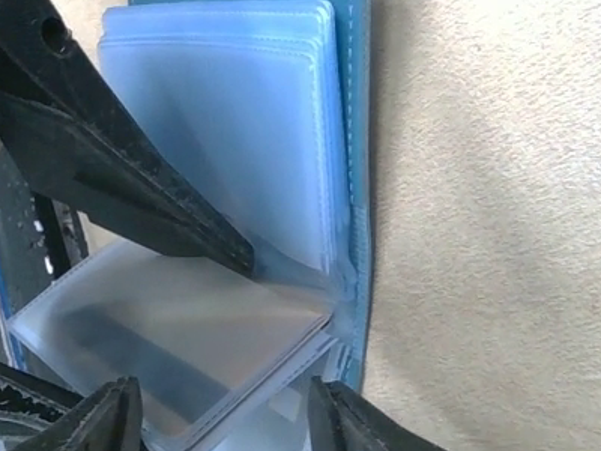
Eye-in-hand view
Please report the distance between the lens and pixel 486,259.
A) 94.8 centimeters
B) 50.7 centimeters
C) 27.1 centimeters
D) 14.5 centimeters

D)

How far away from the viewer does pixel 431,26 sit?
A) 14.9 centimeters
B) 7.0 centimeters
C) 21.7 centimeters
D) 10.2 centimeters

A)

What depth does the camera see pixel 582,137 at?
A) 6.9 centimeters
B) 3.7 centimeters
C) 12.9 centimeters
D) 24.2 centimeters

C)

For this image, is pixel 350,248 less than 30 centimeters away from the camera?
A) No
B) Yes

B)

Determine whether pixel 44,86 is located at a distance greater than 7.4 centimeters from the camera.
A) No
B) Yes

B)

